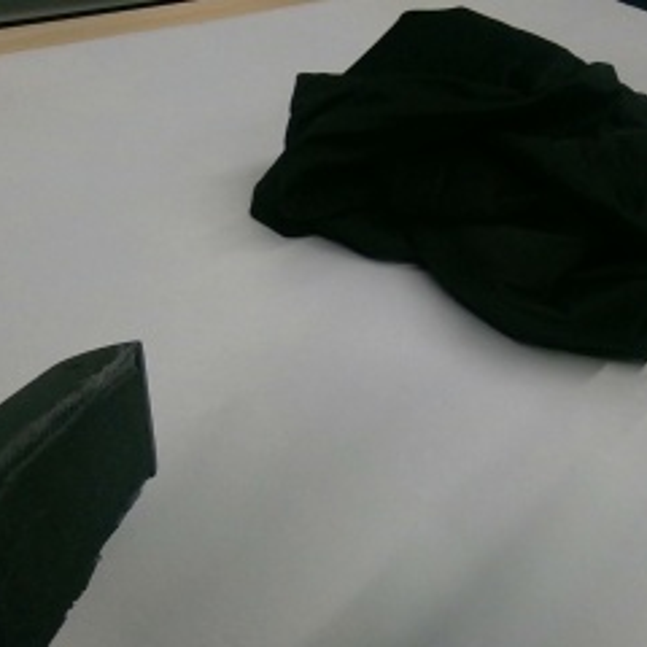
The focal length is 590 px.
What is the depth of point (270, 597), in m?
0.143
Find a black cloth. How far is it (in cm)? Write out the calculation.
Pixel: (478, 163)
Edges: (489, 321), (593, 67)
Span in pixels = sqrt((593 - 489)**2 + (321 - 67)**2) = 274 px
Real span ~ 10.8 cm
Depth = focal length * real span / span in pixels = 590 * 10.8 / 274 = 23.3 cm
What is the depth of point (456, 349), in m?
0.209
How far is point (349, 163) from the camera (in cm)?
21.4
